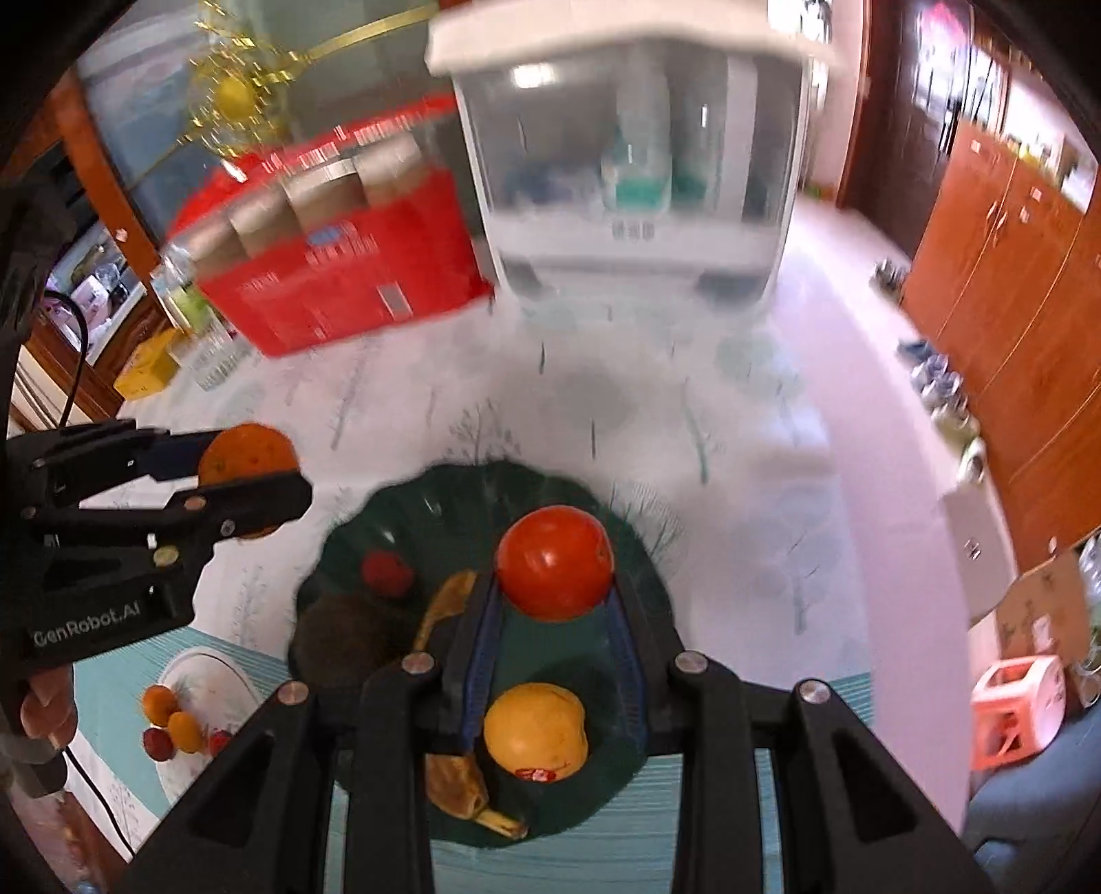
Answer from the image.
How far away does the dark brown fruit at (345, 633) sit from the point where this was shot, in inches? 7.7 in, roughly.
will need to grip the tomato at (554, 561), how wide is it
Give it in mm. The tomato at (554, 561): about 33 mm.
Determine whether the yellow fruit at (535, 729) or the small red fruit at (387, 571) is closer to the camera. The yellow fruit is nearer the lens.
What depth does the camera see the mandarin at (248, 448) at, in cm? Approximately 12.3 cm.
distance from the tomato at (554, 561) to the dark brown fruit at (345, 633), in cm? The distance is about 15.7 cm.
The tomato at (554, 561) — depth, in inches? Somewhere near 4.3 in.
